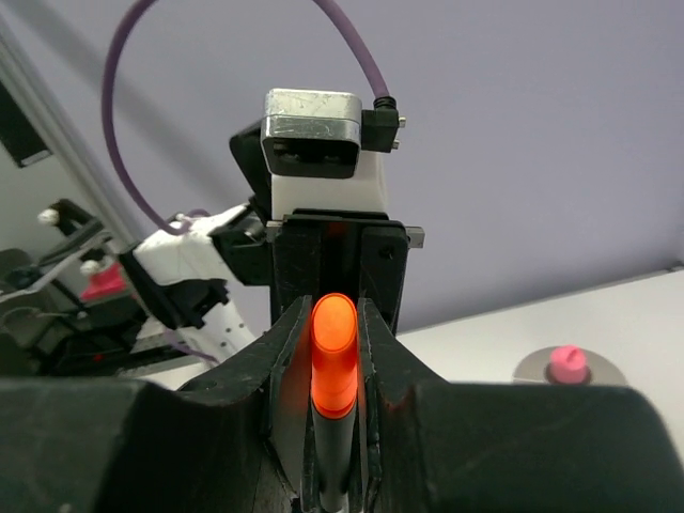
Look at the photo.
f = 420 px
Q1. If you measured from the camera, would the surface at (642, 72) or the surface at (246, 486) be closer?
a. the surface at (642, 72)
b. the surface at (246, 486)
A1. b

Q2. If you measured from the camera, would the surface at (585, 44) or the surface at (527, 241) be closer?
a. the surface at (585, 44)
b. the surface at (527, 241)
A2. a

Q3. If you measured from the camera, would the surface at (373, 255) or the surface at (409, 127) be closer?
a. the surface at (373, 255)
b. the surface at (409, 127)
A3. a

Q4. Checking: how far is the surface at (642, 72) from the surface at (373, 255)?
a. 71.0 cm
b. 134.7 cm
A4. a

